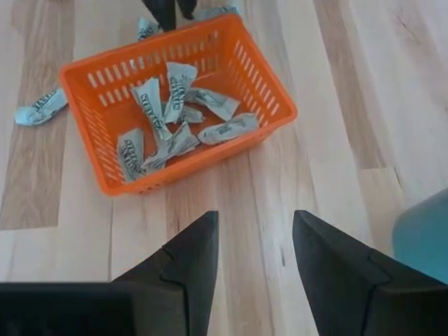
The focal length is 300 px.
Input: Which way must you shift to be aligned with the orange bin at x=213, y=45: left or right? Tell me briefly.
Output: Left!
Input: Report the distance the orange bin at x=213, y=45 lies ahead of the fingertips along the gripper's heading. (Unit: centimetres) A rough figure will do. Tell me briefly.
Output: About 20 cm, forward only.
